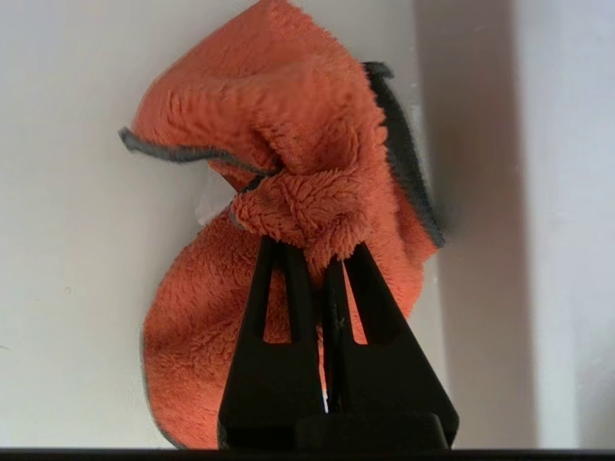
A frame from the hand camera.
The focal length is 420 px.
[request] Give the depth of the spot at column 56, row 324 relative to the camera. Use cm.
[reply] 17.6 cm
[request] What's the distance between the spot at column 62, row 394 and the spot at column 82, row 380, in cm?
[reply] 1.3 cm
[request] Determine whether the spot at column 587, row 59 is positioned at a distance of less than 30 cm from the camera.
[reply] yep
